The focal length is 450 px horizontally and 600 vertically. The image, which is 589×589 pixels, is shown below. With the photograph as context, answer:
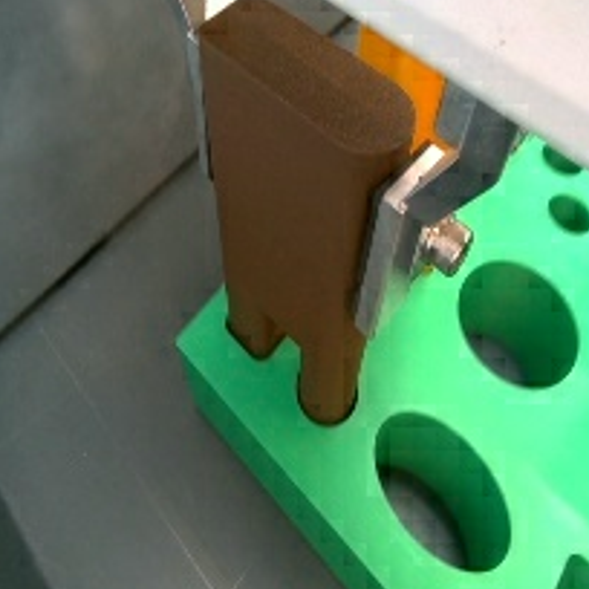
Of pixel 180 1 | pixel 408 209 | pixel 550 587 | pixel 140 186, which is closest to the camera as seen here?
pixel 408 209

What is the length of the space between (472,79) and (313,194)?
0.060 metres

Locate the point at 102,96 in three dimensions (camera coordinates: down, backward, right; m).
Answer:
(-0.096, -0.286, -0.124)

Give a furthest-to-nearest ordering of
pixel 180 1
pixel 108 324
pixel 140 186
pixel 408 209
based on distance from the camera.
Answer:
pixel 140 186
pixel 108 324
pixel 180 1
pixel 408 209

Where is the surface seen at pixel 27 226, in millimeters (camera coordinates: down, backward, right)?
(-31, -264, -162)

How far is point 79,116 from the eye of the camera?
0.913 feet

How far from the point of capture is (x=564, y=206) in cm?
26.2

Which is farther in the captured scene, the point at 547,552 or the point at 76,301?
the point at 76,301

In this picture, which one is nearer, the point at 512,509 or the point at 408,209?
the point at 408,209

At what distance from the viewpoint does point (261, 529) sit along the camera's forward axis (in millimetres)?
217

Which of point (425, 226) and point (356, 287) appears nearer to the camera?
point (425, 226)

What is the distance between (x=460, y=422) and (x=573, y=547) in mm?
50

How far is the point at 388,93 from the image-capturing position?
4.79 inches

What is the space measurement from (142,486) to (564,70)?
0.722ft

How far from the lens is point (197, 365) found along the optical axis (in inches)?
7.99

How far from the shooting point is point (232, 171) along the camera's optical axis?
15.1 centimetres

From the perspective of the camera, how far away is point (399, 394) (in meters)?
0.198

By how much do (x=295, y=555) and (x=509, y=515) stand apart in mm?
94

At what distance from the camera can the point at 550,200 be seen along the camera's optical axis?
256 mm

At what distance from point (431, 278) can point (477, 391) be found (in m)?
0.048

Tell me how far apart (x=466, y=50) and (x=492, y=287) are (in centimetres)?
19.0

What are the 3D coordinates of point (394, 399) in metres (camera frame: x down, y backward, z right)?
(0.034, -0.196, 0.043)

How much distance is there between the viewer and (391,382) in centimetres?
20.0
